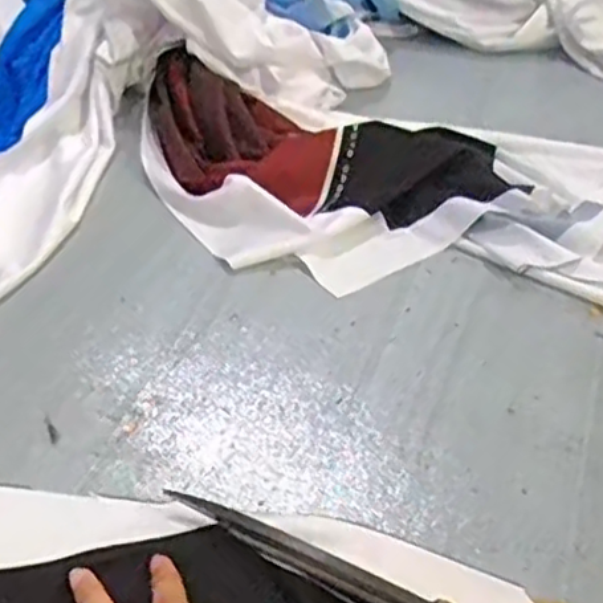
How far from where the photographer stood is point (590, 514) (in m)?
0.400

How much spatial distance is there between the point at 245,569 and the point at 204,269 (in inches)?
9.29

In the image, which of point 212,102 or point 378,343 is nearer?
point 378,343

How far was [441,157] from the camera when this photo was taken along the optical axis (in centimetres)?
60.5

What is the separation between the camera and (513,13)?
2.669 feet

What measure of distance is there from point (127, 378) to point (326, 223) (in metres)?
0.185

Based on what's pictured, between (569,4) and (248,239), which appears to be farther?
(569,4)

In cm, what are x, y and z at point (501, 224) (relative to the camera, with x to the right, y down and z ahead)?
(14.0, -5.3, 56.3)

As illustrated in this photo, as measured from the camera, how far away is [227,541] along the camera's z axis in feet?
1.261

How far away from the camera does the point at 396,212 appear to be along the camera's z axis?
598mm

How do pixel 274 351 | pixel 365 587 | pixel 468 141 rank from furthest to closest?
pixel 468 141 → pixel 274 351 → pixel 365 587

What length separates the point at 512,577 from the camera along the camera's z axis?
374mm

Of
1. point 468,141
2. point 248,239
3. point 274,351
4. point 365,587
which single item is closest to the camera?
point 365,587

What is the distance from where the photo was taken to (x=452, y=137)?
62.4 cm

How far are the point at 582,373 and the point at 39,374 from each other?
0.324 meters

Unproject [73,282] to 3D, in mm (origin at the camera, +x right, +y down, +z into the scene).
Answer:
(-154, -12, 547)

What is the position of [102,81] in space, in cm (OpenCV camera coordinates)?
(-16.6, -18.3, 68.8)

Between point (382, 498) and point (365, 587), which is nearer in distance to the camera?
point (365, 587)

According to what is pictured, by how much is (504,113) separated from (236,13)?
0.897 ft

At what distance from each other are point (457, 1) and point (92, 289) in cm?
48.9

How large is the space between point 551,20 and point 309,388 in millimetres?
521

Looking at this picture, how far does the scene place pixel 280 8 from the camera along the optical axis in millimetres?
734

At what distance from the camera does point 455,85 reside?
0.810 m
